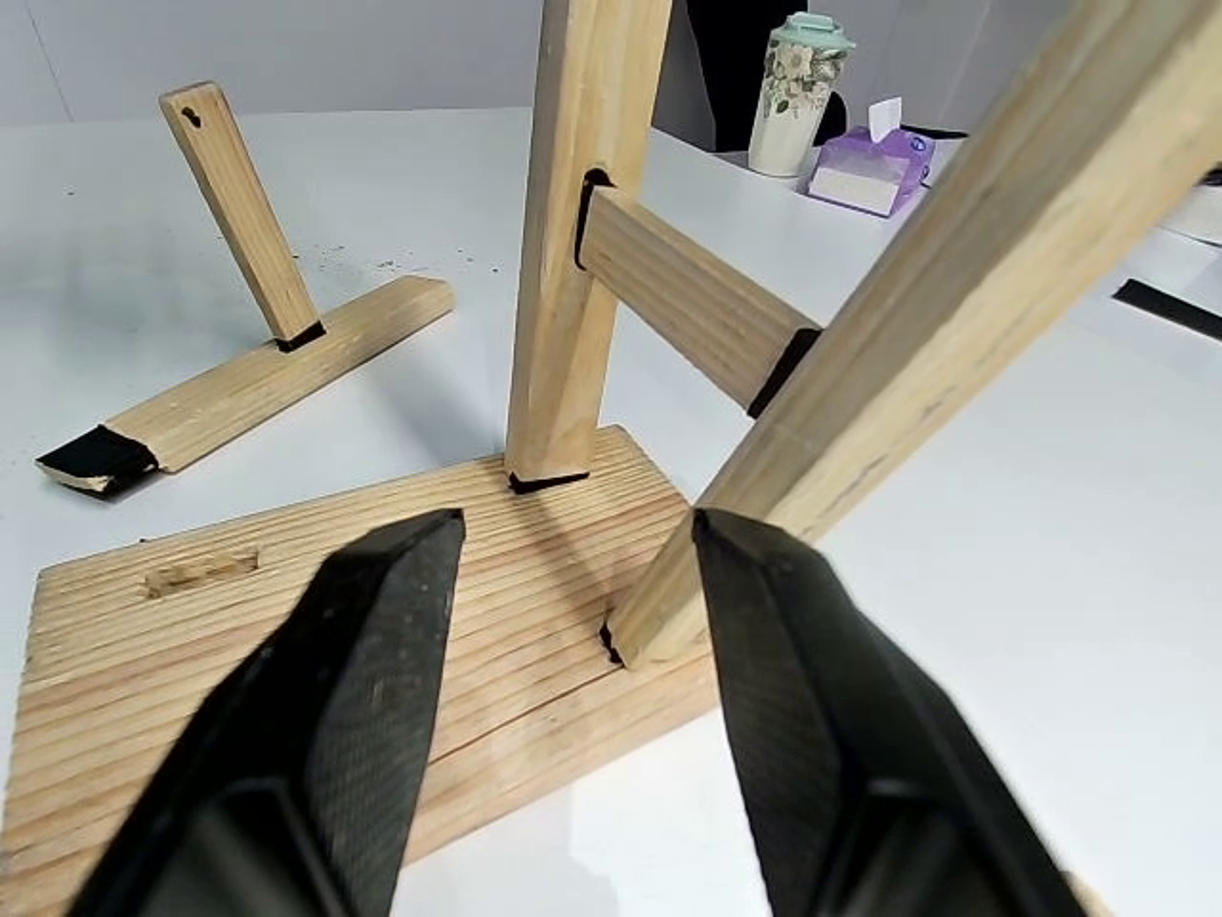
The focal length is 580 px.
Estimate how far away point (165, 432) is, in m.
0.252
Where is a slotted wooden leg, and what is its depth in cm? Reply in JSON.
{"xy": [1104, 132], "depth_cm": 7.2}
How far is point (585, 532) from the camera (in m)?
0.220
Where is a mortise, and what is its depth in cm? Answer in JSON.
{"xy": [218, 568], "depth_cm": 20.1}
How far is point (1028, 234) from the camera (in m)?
0.080
